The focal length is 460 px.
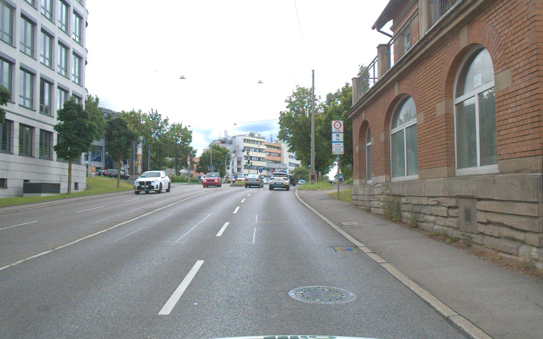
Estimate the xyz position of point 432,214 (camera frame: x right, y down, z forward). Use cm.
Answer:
(370, 108, 1077)

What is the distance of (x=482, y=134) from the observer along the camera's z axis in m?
8.76

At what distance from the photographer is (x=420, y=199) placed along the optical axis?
37.8 feet

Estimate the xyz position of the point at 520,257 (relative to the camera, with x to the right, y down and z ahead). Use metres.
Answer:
(3.70, 1.30, 6.89)

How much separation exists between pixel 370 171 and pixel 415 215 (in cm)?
725

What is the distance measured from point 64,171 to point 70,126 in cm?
648

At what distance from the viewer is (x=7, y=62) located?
28.7 meters

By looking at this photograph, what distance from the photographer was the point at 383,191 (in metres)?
14.9

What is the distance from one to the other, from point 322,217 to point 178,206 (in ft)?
23.1

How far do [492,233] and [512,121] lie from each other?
1.86m

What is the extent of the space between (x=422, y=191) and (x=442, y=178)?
120 cm

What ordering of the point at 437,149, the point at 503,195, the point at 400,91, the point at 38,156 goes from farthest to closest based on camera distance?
the point at 38,156 > the point at 400,91 > the point at 437,149 > the point at 503,195

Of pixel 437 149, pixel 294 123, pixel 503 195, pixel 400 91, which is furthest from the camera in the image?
pixel 294 123

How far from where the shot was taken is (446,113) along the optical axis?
10022mm

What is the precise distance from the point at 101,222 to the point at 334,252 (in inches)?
310

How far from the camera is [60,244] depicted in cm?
970

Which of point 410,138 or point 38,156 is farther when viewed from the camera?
point 38,156

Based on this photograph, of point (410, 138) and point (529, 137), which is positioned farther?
point (410, 138)

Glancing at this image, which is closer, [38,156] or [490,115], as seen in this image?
[490,115]

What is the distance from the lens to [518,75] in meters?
7.15

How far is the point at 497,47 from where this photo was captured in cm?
776

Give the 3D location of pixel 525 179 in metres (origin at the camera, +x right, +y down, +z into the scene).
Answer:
(3.74, 0.18, 6.86)

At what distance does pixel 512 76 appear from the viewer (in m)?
7.30
